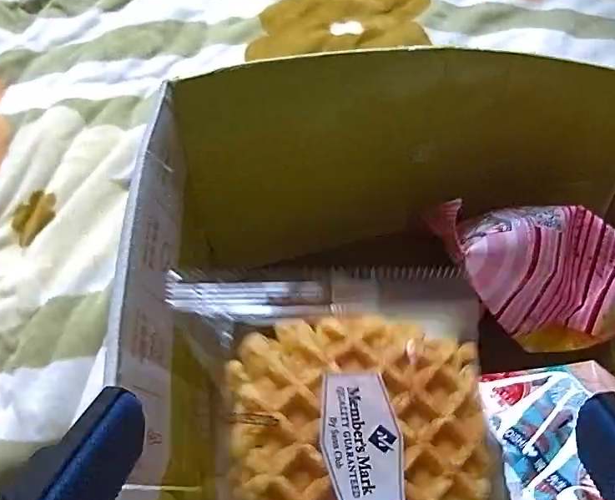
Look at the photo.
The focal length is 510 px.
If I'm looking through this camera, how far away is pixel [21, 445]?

442 millimeters

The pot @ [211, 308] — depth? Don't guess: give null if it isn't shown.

null

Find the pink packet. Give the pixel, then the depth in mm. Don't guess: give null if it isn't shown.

[555, 272], 224 millimeters

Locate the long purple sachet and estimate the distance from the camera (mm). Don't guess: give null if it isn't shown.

null

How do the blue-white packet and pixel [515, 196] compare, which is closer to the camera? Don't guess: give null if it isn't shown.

The blue-white packet

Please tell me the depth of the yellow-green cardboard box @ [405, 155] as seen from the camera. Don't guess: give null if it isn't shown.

273 millimeters

